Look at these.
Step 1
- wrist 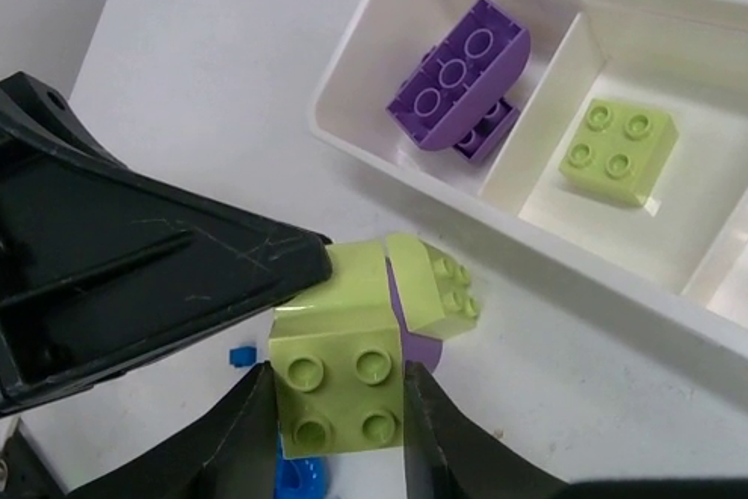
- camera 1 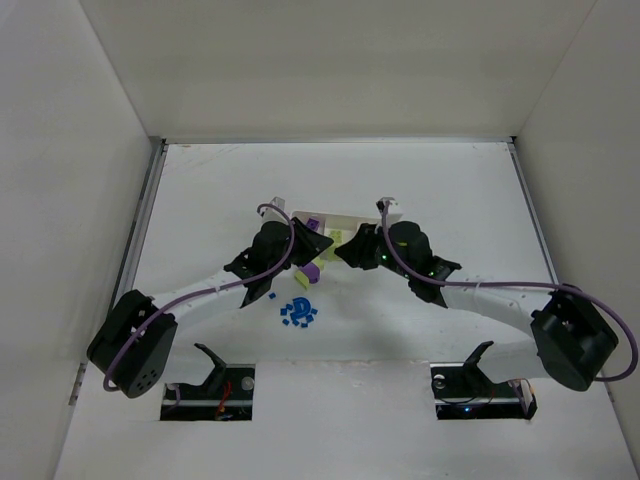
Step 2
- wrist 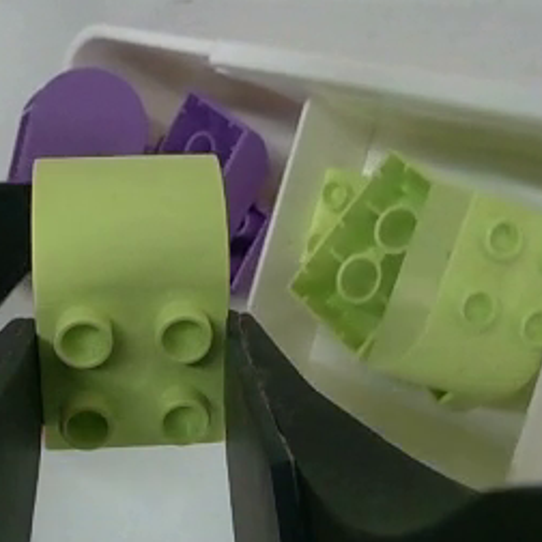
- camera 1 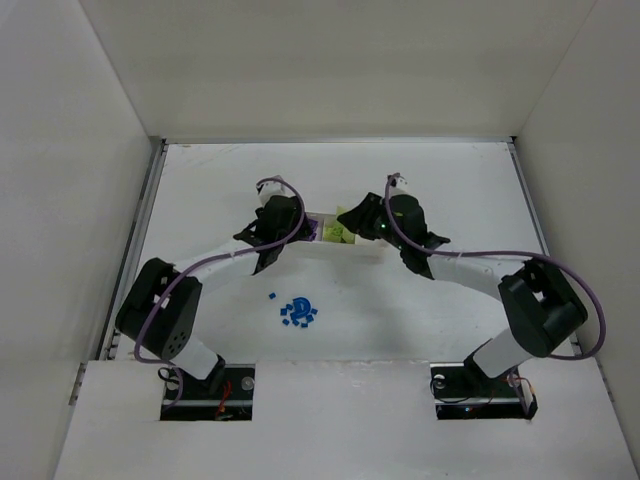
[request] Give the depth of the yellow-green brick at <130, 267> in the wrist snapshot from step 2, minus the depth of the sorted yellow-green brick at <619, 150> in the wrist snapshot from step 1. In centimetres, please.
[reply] -8.5 centimetres
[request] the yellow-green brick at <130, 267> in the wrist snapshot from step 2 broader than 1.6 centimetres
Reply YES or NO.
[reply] YES
